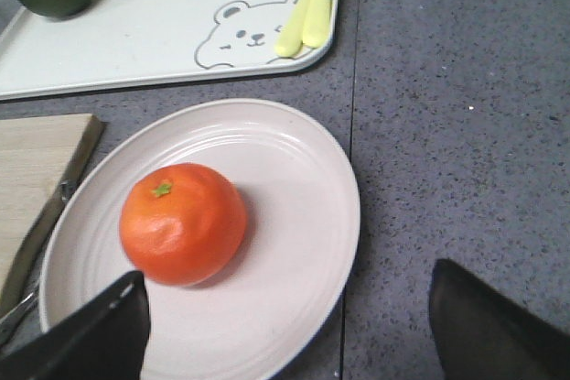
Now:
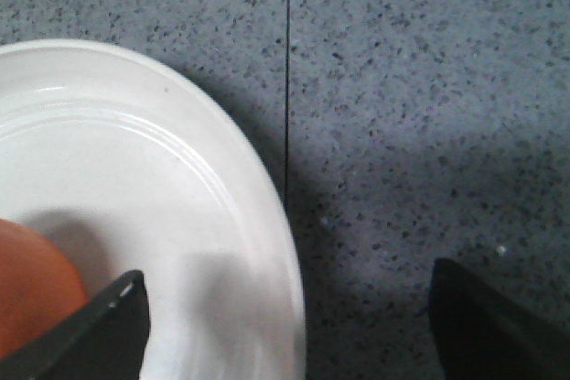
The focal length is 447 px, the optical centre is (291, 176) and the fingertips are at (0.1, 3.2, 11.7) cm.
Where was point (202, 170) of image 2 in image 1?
[306, 162]
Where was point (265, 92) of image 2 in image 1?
[339, 129]
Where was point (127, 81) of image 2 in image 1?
[269, 122]
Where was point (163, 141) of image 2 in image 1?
[285, 150]
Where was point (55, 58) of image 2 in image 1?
[229, 108]
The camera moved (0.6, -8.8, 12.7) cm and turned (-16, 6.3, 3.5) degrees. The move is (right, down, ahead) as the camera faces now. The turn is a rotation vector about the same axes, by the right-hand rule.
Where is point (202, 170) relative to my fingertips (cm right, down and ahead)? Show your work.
In image 1: (306, 162)
Lens distortion: small
With the camera's turn undone = (306, 162) rotated by (16, -6.3, -3.5) degrees = (251, 33)
Parallax in y = 33 - 170 = -137 px
Pixels from centre = 33 - 176 = -143 px
Depth = (focal length · move down - pixels from centre · move ahead) / parallax = (447 · (-8.8) - (-143) · 12.7) / (-137) = (-3933.6 - (-1816.1)) / (-137) = -2117.5 / (-137) = 15.5 cm
Right of the camera = (x - centre x) · depth / focal length = (202 - 291) · 15.5 / 447 = -3.1 cm
Down from the camera = (y - centre y) · depth / focal length = (170 - 176) · 15.5 / 447 = -0.2 cm
From the fingertips = (right, down, depth) - fingertips = (-3.1, -0.2, 15.5) - (0.1, 3.2, 11.7) = (-3.2, -3.4, 3.8) cm
Between the fingers? no
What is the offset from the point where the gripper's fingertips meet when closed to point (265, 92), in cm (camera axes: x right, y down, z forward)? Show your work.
In image 1: (339, 129)
Lens distortion: small
With the camera's turn undone = (339, 129) rotated by (16, -6.3, -3.5) degrees = (284, -6)
Parallax in y = -6 - 92 = -98 px
Pixels from centre = -6 - 176 = -182 px
Depth = (focal length · move down - pixels from centre · move ahead) / parallax = (447 · (-8.8) - (-182) · 12.7) / (-98) = (-3933.6 - (-2311.4)) / (-98) = -1622.2 / (-98) = 16.6 cm
Right of the camera = (x - centre x) · depth / focal length = (265 - 291) · 16.6 / 447 = -1.0 cm
Down from the camera = (y - centre y) · depth / focal length = (92 - 176) · 16.6 / 447 = -3.1 cm
From the fingertips = (right, down, depth) - fingertips = (-1.0, -3.1, 16.6) - (0.1, 3.2, 11.7) = (-1.1, -6.3, 4.9) cm
Between the fingers? no
